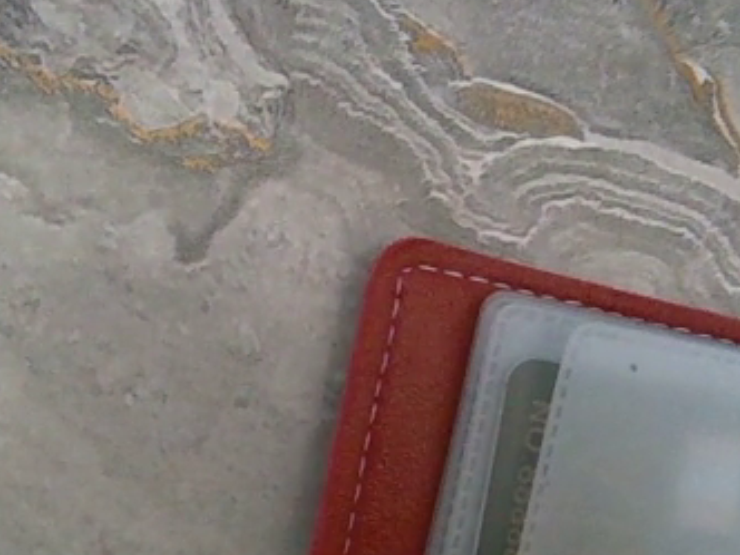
**does pixel (219, 522) exceed 20 cm in distance from the camera
Reply YES or NO.**
NO

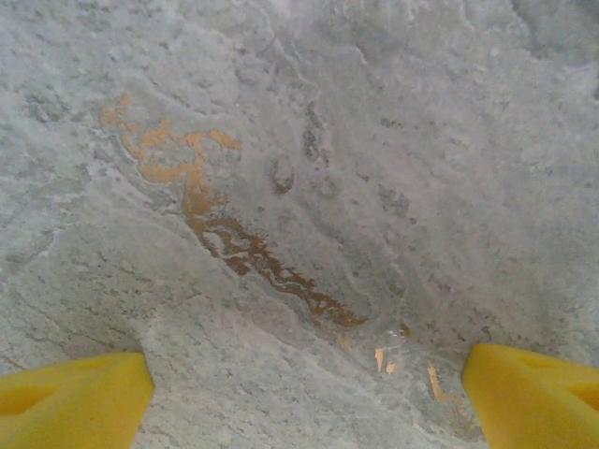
**does pixel (211, 285) exceed 3.8 cm in distance from the camera
Reply YES or NO.**
YES

